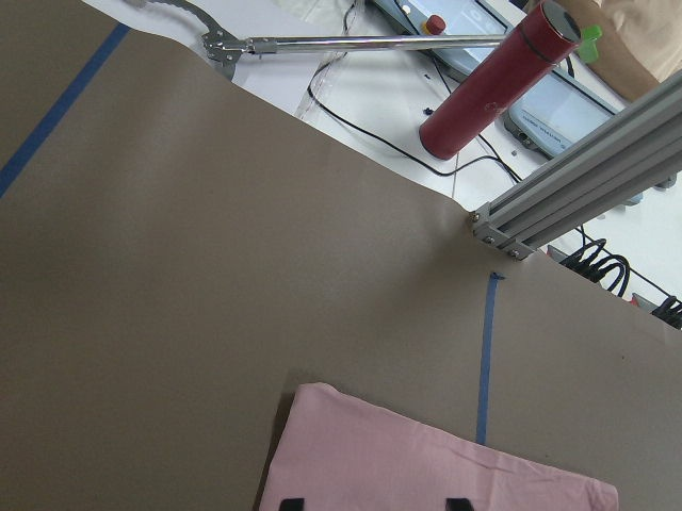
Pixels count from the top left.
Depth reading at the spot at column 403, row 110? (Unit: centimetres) 70.7cm
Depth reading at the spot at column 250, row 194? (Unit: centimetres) 40.5cm
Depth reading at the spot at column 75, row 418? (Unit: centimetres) 28.7cm
